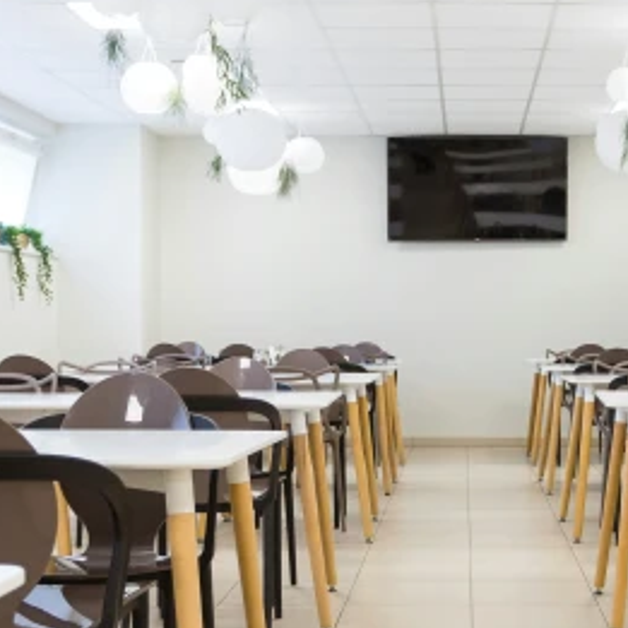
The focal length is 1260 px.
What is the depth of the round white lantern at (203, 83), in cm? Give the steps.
Edge pixels: (201, 50), (201, 117)
Physical size ≈ 28.7 cm
Apparent size = 117 - 50 = 67 px
Depth = focal length * physical size / apparent size = 1260 * 28.7 / 67 = 539.7 cm
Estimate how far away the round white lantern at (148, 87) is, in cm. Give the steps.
Edge pixels: (119, 87), (178, 87)
Physical size ≈ 24.9 cm
Apparent size = 178 - 119 = 59 px
Depth = focal length * physical size / apparent size = 1260 * 24.9 / 59 = 531.8 cm
